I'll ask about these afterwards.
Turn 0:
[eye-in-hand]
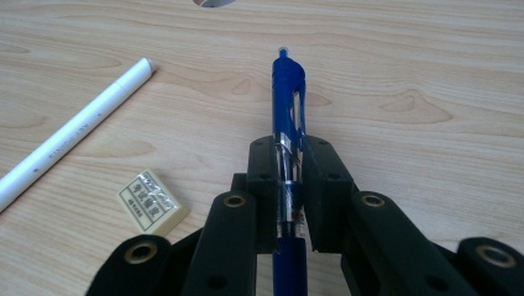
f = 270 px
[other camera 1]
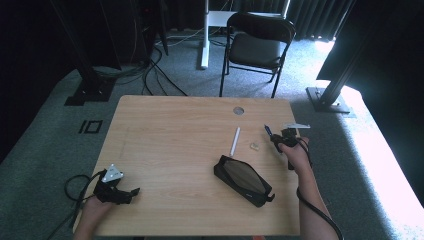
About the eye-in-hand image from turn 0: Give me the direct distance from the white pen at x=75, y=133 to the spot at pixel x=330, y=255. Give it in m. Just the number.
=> 0.165
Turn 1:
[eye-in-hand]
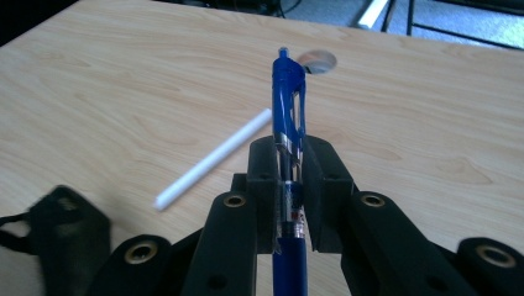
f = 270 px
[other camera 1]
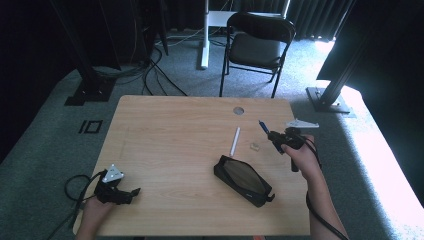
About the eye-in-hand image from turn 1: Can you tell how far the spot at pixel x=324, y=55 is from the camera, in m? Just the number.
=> 0.341
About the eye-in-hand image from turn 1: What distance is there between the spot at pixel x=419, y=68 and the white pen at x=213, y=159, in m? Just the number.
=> 0.249
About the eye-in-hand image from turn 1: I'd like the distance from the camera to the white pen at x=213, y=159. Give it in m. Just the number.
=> 0.252
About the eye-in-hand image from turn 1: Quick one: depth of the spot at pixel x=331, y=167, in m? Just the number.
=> 0.082
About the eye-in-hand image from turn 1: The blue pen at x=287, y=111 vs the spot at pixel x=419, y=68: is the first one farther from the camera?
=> no
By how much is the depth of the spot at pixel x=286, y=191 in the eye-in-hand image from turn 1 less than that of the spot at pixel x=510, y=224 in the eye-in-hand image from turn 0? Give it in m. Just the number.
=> 0.027
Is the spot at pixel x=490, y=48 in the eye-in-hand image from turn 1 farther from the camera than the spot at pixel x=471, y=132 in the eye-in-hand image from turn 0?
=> yes
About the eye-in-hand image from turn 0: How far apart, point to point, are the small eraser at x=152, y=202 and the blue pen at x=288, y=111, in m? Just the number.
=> 0.080
